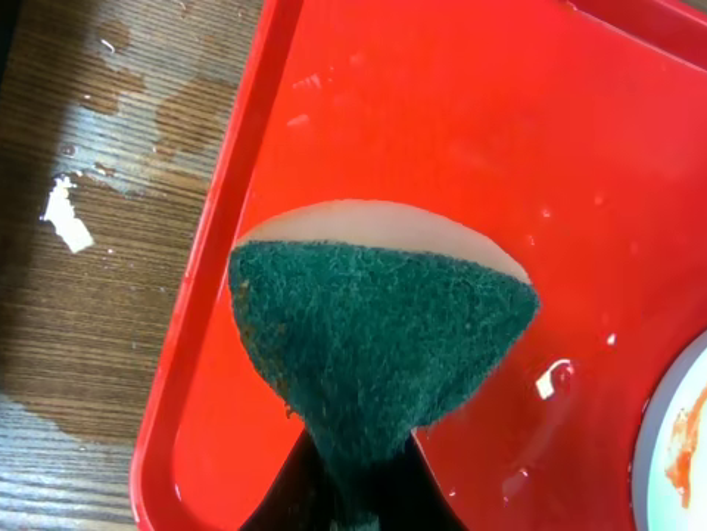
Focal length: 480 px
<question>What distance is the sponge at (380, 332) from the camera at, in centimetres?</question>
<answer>7.1 centimeters</answer>
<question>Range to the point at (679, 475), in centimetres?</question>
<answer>24.5 centimeters</answer>
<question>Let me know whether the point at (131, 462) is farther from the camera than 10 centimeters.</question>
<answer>yes</answer>
